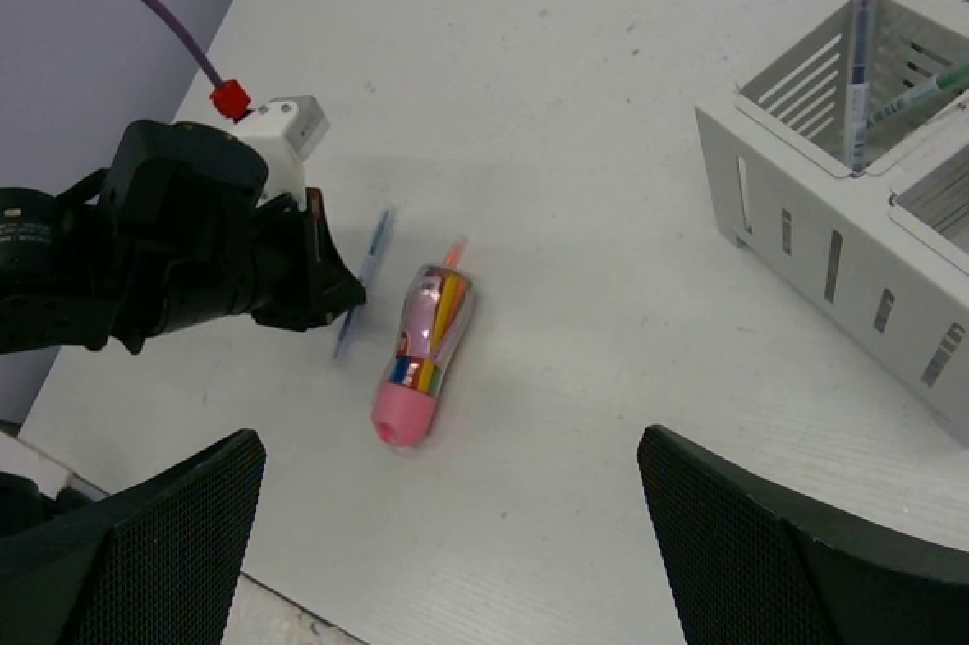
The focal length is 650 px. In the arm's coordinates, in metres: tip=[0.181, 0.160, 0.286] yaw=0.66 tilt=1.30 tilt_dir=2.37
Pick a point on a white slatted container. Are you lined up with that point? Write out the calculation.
White slatted container: pixel (838, 191)
Spot straight below the gripper: (672, 540)
Gap right in the picture ≈ 0.109 m
Gap up in the picture ≈ 0.128 m
Picture right, in the arm's axes = (cos(yaw), sin(yaw)) = (cos(0.66), sin(0.66)) = (0.790, 0.613)
Picture up, in the arm's axes = (-sin(yaw), cos(yaw)) = (-0.613, 0.790)
Move = gap right × picture right + gap up × picture up = 0.109 × (0.790, 0.613) + 0.128 × (-0.613, 0.790) = (0.008, 0.168) m
Goal = tip + move = (0.181, 0.160) + (0.008, 0.168) = (0.189, 0.328) m
Distance to move = √(0.008² + 0.168²) = 0.168 m
Lined up (within 0.02 m)? 0.168 ≥ 0.02, so no
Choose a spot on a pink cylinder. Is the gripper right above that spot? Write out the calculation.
Pink cylinder: pixel (424, 356)
Spot straight below the gripper: (672, 540)
Gap right in the picture ≈ -0.148 m
Gap up in the picture ≈ 0.130 m
Picture right, in the arm's axes = (cos(yaw), sin(yaw)) = (cos(0.66), sin(0.66)) = (0.790, 0.613)
Picture up, in the arm's axes = (-sin(yaw), cos(yaw)) = (-0.613, 0.790)
Move = gap right × picture right + gap up × picture up = -0.148 × (0.790, 0.613) + 0.130 × (-0.613, 0.790) = (-0.197, 0.012) m
Goal = tip + move = (0.181, 0.160) + (-0.197, 0.012) = (-0.016, 0.172) m
Distance to move = √((-0.197)² + 0.012²) = 0.197 m
Lined up (within 0.02 m)? 0.197 ≥ 0.02, so no
